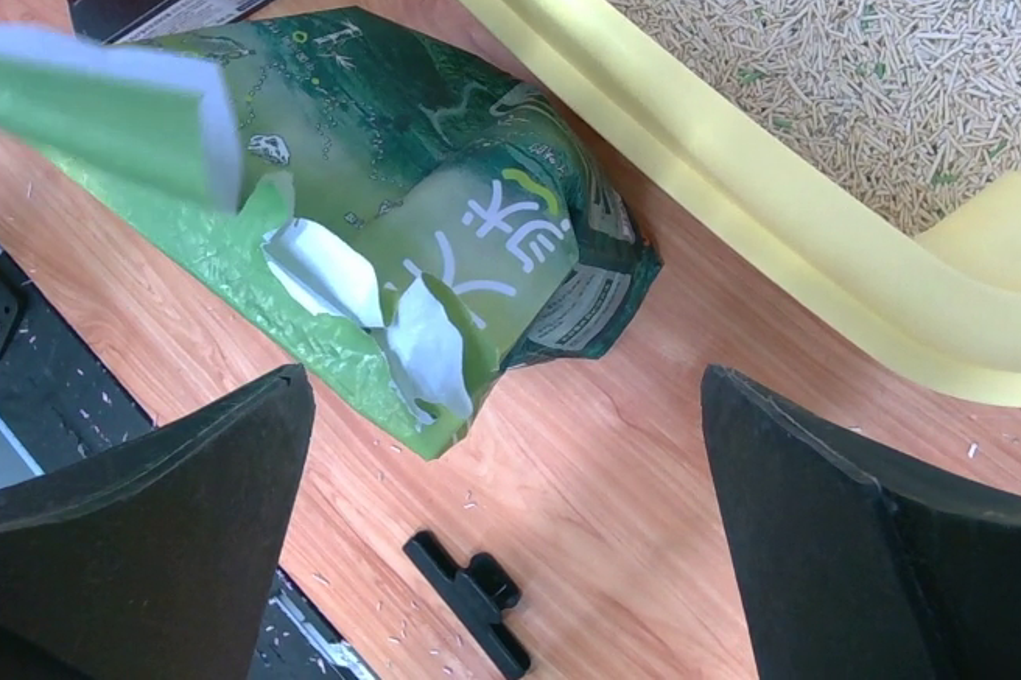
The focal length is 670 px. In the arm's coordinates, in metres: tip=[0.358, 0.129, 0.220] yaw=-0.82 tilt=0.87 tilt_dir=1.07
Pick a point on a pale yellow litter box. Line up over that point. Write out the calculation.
Pale yellow litter box: pixel (1009, 307)
Where the gripper would land: (641, 310)
Gap right in the picture: about 0.126 m
Gap up in the picture: about 0.012 m
Picture right, in the arm's axes = (cos(yaw), sin(yaw)) = (cos(-0.82), sin(-0.82)) = (0.682, -0.731)
Picture up, in the arm's axes = (-sin(yaw), cos(yaw)) = (0.731, 0.682)
Move = gap right * picture right + gap up * picture up = 0.126 * (0.682, -0.731) + 0.012 * (0.731, 0.682) = (0.095, -0.084) m
New position = tip + move = (0.358, 0.129) + (0.095, -0.084) = (0.453, 0.045) m
Length of the move = sqrt(0.095^2 + (-0.084)^2) = 0.127 m
Lined up before the move (within 0.02 m)? 0.127 >= 0.02, so no
